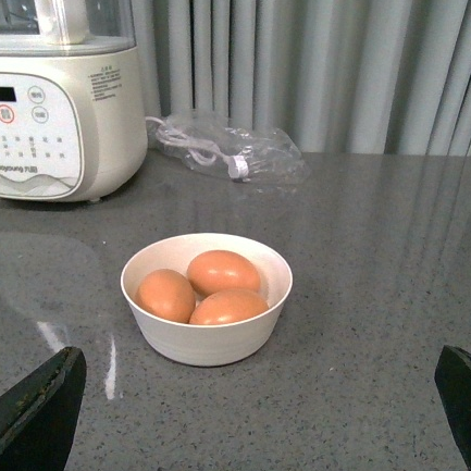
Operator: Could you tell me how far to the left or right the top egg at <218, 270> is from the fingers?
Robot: left 8 millimetres
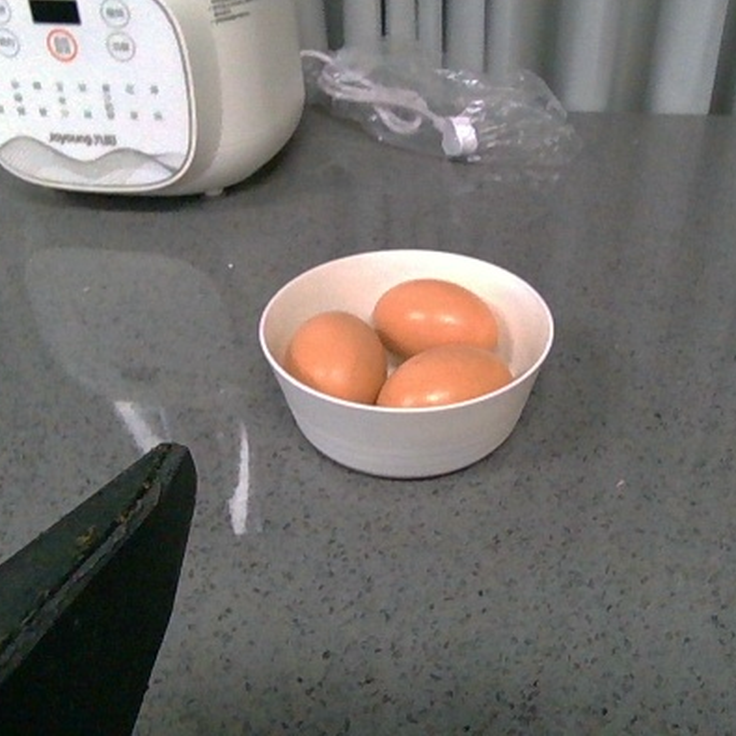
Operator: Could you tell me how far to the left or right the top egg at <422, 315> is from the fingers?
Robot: left 8 millimetres
